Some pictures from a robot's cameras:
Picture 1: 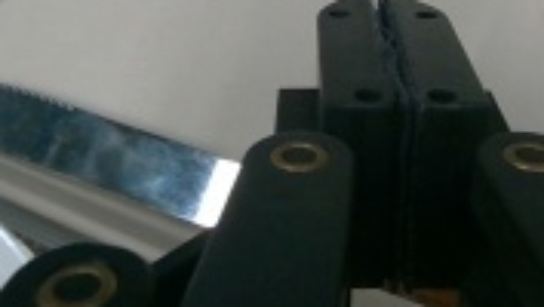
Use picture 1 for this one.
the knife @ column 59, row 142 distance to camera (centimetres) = 14.7
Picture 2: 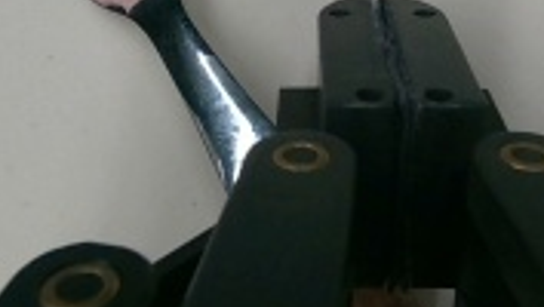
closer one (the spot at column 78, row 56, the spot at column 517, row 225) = spot at column 517, row 225
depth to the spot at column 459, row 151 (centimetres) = 7.6
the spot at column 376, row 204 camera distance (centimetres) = 8.1
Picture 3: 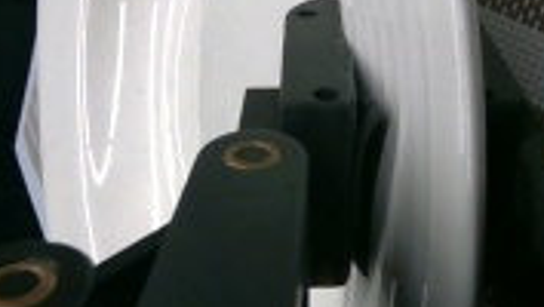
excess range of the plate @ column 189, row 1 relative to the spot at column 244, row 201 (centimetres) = 13.9
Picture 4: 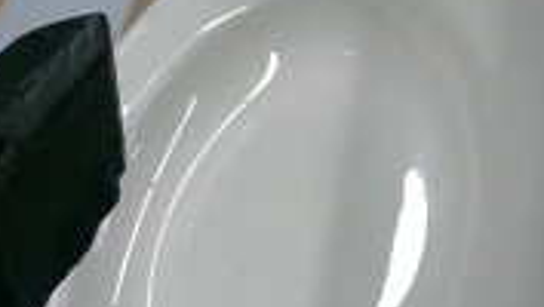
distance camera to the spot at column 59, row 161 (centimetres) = 8.8
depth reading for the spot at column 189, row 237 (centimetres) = 24.4
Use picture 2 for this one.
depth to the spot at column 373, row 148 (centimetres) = 7.9
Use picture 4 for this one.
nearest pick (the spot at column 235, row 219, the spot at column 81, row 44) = spot at column 81, row 44
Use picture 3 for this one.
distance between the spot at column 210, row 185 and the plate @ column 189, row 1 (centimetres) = 14.7
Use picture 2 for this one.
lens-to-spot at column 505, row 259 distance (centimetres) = 6.3
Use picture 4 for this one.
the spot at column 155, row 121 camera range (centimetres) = 25.0
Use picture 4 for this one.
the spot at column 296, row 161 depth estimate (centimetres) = 22.3
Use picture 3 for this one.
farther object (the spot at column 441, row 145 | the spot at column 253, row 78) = spot at column 253, row 78
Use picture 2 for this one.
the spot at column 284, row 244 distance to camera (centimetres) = 6.2
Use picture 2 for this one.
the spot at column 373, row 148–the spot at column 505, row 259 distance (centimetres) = 2.2
